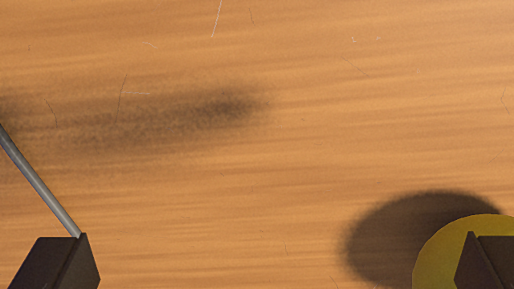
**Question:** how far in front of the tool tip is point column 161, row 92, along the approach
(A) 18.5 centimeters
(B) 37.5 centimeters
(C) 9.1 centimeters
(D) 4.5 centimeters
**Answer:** C

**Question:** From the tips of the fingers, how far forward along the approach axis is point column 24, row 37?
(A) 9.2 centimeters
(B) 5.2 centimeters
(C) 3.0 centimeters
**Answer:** A

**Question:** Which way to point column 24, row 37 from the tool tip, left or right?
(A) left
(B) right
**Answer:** A

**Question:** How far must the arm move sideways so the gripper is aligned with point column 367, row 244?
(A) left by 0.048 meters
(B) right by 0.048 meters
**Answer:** B

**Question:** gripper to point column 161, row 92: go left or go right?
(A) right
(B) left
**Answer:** B

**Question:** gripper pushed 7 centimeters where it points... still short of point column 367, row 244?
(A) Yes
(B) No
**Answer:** A

